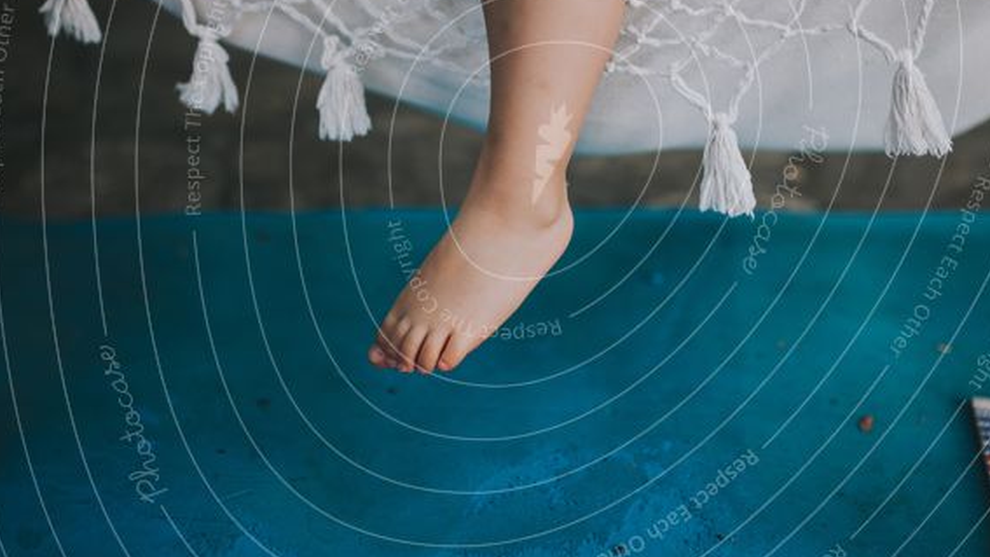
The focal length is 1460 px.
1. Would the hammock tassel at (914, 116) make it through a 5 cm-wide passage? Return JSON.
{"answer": true}
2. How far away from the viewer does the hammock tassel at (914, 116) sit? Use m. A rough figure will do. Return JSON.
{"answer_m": 0.93}
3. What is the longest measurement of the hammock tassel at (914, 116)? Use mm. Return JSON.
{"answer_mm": 68}
